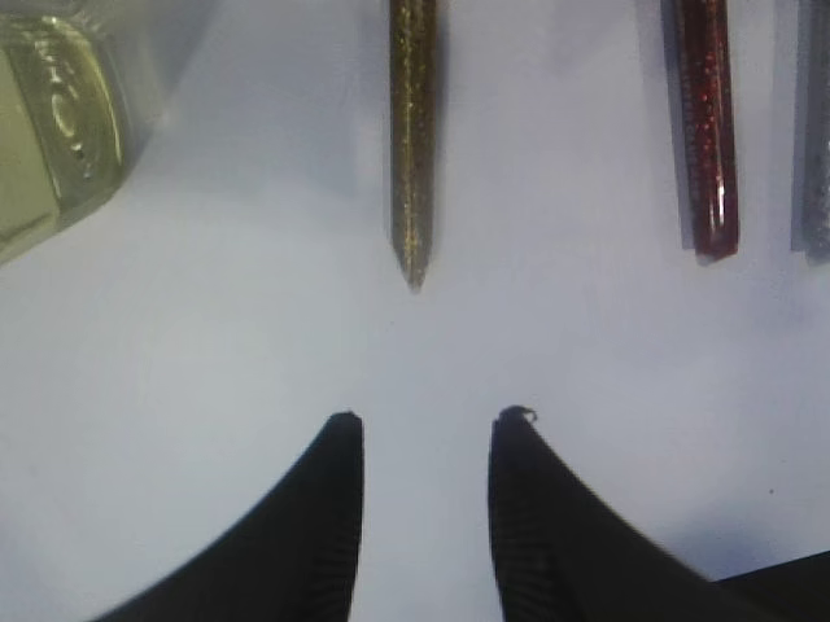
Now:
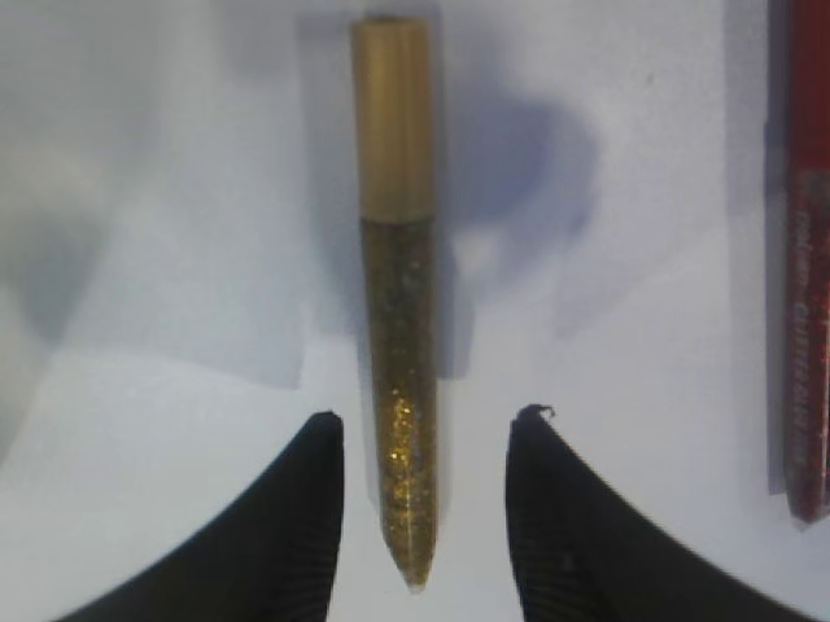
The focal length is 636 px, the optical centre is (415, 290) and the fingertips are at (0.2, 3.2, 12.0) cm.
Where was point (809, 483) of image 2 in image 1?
[703, 215]
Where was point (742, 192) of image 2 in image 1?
out of view
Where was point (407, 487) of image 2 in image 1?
[411, 188]
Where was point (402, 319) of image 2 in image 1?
[413, 41]
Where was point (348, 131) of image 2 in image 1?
out of view
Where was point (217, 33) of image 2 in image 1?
out of view
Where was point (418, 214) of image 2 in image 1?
out of view
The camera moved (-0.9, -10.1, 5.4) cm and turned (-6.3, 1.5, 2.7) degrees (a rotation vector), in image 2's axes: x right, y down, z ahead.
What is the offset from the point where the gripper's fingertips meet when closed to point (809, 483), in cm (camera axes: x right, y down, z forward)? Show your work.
In image 1: (703, 215)
Lens distortion: small
With the camera's turn undone = (703, 215) rotated by (6.3, -1.5, -2.7) degrees = (683, 131)
Parallax in y = 131 - 483 = -352 px
Pixels from centre = 131 - 290 = -159 px
Depth = (focal length × move down - pixels from centre × move ahead) / parallax = (636 × (-10.1) - (-159) × 5.4) / (-352) = (-6423.6 - (-858.6)) / (-352) = -5565 / (-352) = 15.8 cm
Right of the camera = (x - centre x) × depth / focal length = (809 - 415) × 15.8 / 636 = 9.8 cm
Down from the camera = (y - centre y) × depth / focal length = (483 - 290) × 15.8 / 636 = 4.8 cm
From the fingertips = (right, down, depth) - fingertips = (9.8, 4.8, 15.8) - (0.2, 3.2, 12.0) = (9.6, 1.6, 3.8) cm
Would the fingertips close on that exact spot? no
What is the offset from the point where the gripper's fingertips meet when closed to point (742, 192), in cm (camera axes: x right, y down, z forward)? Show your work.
In image 1: out of view, so can't triangulate
Estimated depth ≈ 12.7 cm
Right of the camera = (x - centre x) × depth / focal length = (742 - 415) × 12.7 / 636 = 6.5 cm
Down from the camera = (y - centre y) × depth / focal length = (192 - 290) × 12.7 / 636 = -2.0 cm
From the fingertips = (right, down, depth) - fingertips = (6.5, -2.0, 12.7) - (0.2, 3.2, 12.0) = (6.3, -5.2, 0.7) cm
Would the fingertips close on that exact spot? no
